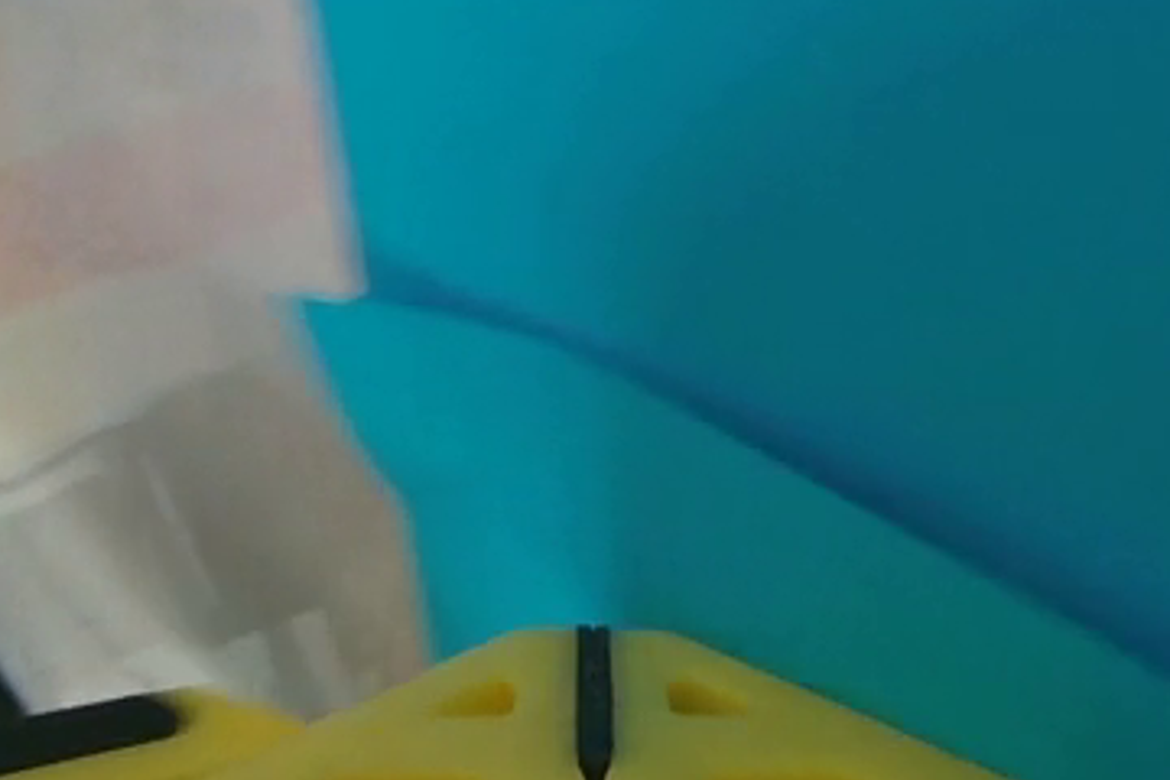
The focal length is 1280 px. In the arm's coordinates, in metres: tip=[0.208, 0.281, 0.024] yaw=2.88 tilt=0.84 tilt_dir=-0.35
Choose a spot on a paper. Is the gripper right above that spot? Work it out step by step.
Paper: at (1015, 21)
Spot straight below the gripper: (672, 650)
Offset right in the image ≈ 0.022 m
Offset up in the image ≈ 0.053 m
Image right, in the arm's axes = (cos(yaw), sin(yaw)) = (cos(2.88), sin(2.88)) = (-0.966, 0.259)
Image up, in the arm's axes = (-sin(yaw), cos(yaw)) = (-0.259, -0.966)
Move = offset right × image right + offset up × image up = 0.022 × (-0.966, 0.259) + 0.053 × (-0.259, -0.966) = (-0.035, -0.045) m
New position = tip + move = (0.208, 0.281) + (-0.035, -0.045) = (0.173, 0.236) m
Distance to move = √((-0.035)² + (-0.045)²) = 0.057 m
Lined up (within 0.02 m)? 0.057 ≥ 0.02, so no
